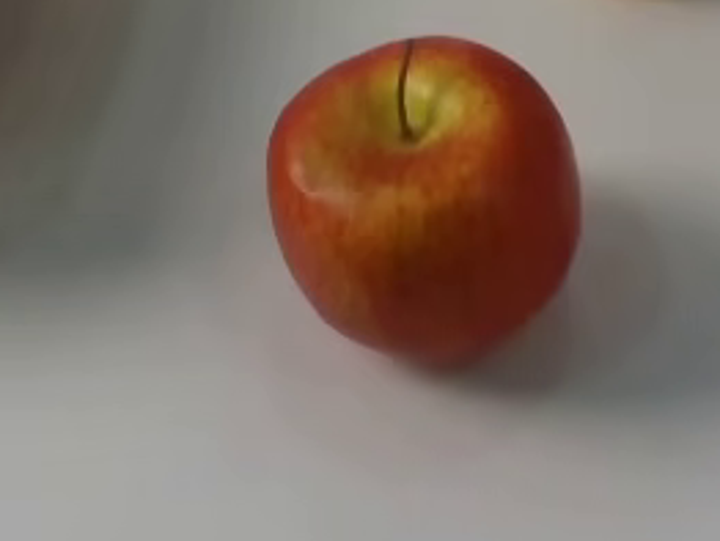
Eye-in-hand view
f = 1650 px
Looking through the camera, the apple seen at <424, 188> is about 39.1 centimeters away.
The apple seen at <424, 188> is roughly 7.6 centimeters across.
